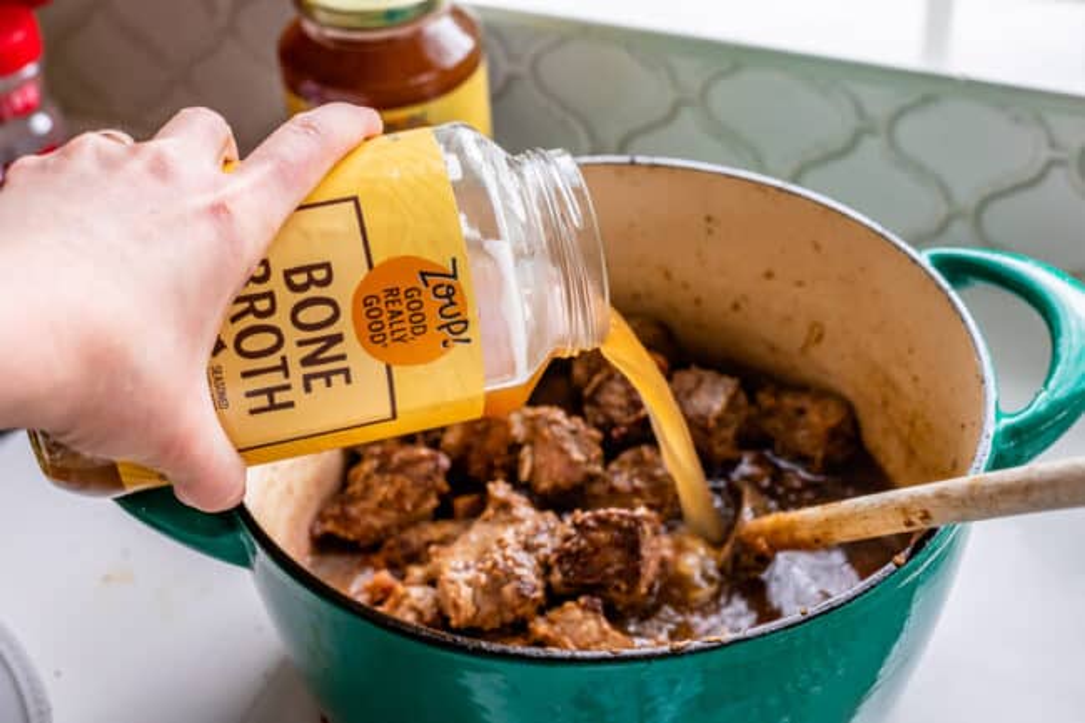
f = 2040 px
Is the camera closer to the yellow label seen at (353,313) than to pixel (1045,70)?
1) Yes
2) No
1
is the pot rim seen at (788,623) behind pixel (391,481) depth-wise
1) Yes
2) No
2
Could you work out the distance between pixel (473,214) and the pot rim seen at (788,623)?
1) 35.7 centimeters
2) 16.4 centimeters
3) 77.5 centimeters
2
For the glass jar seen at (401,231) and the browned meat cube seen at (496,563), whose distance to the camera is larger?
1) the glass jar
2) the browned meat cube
2
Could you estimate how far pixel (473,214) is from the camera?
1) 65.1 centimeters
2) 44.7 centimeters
1
